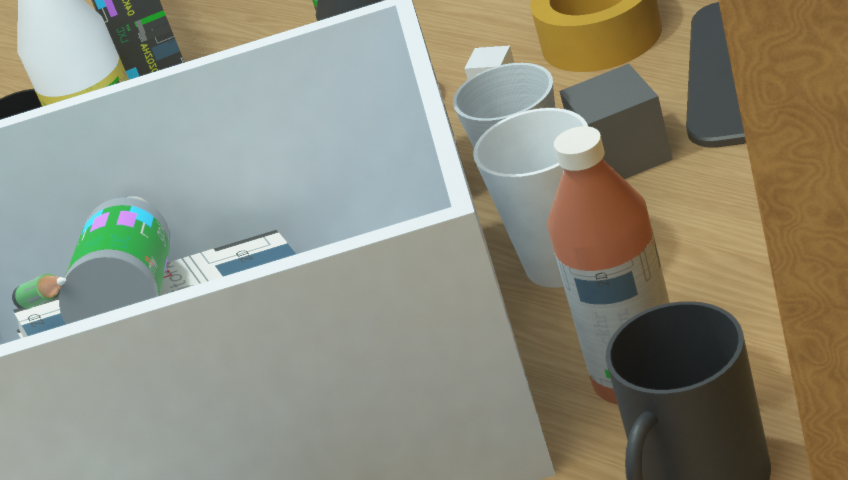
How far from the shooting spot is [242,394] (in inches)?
43.60

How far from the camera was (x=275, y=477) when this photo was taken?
114.8 centimetres

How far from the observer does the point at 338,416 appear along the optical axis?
3.699 ft

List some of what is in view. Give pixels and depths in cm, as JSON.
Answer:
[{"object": "bottle", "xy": [116, 259], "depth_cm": 116.9}]

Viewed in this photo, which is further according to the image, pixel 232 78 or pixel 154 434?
pixel 232 78

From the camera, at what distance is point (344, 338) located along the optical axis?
1094mm

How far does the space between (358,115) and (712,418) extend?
40.8 centimetres

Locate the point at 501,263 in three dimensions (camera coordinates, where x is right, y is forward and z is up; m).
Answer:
(0.060, 1.384, -0.018)

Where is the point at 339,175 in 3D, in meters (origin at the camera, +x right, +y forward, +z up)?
(-0.065, 1.367, 0.050)

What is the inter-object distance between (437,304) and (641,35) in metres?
0.558

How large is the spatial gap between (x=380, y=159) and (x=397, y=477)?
297 millimetres

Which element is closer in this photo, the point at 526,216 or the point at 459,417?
the point at 459,417

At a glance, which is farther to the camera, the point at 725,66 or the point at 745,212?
the point at 725,66

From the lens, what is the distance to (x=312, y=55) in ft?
4.290

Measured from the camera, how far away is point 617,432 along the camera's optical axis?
47.11 inches

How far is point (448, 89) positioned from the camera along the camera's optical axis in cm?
161.8

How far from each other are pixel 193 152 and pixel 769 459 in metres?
0.490

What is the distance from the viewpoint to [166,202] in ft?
4.461
